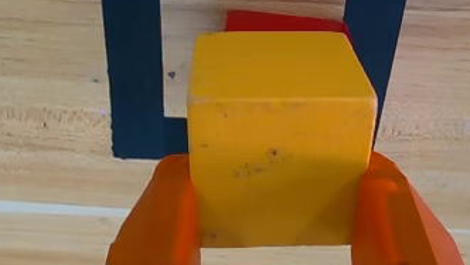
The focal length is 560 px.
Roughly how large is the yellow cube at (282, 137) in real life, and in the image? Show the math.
Real size ≈ 5.5 cm
Edges: (282, 31), (282, 244)
Size in pixels = 244 − 31 = 213 px
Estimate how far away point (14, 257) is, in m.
0.253
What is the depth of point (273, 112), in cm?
11.9
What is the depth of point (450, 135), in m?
0.211
